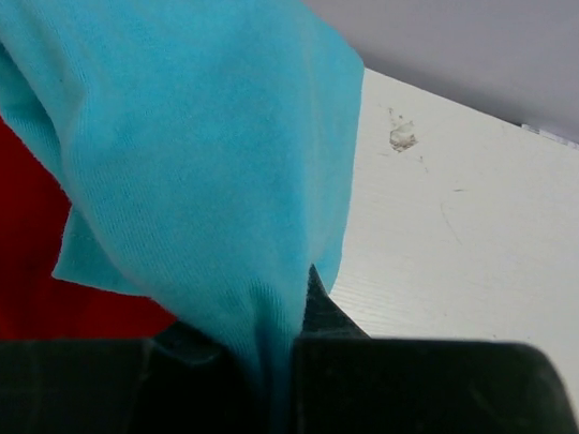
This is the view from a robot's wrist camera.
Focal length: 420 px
<question>Who's farther from the camera here, the surface at (147, 367) or the surface at (151, 6)?</question>
<answer>surface at (151, 6)</answer>
<question>I'd like to know the distance between the surface at (151, 6) and the surface at (6, 208). (in cm)</question>
<answer>17.7</answer>
<question>In this picture, how far from the camera is the surface at (191, 311)? (in cm)</question>
<answer>8.9</answer>
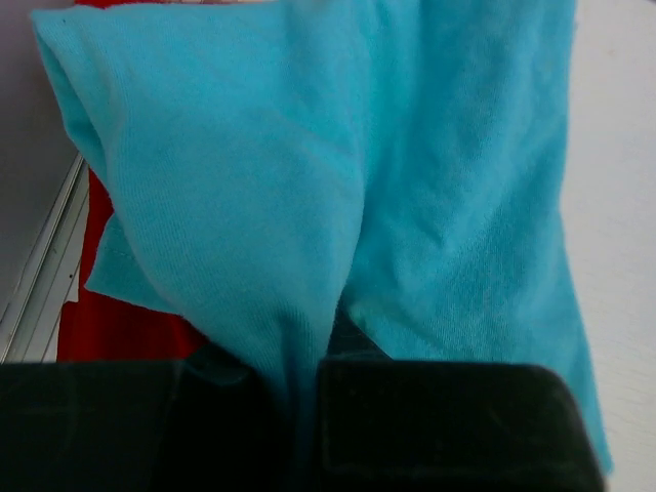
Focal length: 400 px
<question>Who's farther from the camera here, the surface at (523, 181) or the surface at (141, 249)?</question>
<answer>surface at (523, 181)</answer>
<question>I'd like to know the distance between the surface at (141, 249) and the surface at (644, 217). (in cm)</question>
<answer>27.7</answer>
<question>In this picture, how far from the camera is the surface at (150, 201)? (in cm)</question>
<answer>10.0</answer>
